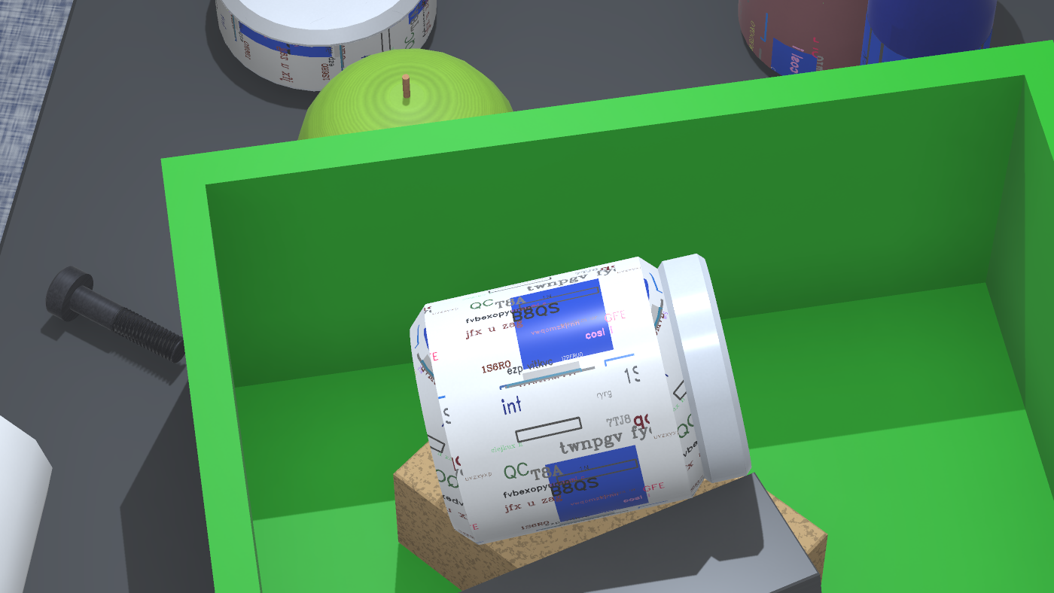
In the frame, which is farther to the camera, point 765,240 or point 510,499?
point 765,240

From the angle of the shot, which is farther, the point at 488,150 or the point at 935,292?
the point at 935,292

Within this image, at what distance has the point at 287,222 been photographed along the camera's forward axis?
1046 mm

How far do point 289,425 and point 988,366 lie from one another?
0.816 ft

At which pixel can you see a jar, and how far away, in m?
(577, 396), 0.947 m

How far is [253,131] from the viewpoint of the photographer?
46.85 inches

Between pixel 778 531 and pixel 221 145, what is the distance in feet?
1.038

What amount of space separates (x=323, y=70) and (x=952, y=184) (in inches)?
9.75

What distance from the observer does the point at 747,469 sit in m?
0.974

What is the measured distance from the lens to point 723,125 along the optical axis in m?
1.043

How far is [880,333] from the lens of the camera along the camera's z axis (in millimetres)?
1130

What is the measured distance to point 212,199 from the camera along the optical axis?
1.030m

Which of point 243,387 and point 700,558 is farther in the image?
point 243,387

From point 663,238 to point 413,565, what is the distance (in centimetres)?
14.2

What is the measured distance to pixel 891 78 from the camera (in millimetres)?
1047

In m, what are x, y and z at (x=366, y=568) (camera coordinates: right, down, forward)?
(-0.055, 0.093, 1.074)

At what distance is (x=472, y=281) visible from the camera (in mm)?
1090

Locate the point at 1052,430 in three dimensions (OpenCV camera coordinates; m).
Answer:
(0.179, 0.046, 1.076)
